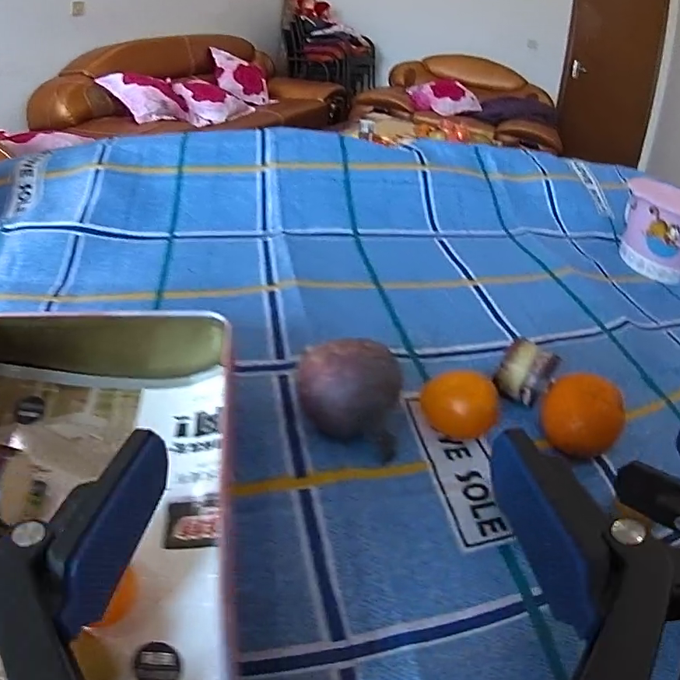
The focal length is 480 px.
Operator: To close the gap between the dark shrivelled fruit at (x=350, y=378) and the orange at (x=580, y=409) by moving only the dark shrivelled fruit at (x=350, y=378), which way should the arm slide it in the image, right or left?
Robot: right
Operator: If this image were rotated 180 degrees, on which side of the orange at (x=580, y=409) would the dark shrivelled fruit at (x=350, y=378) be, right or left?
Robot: right
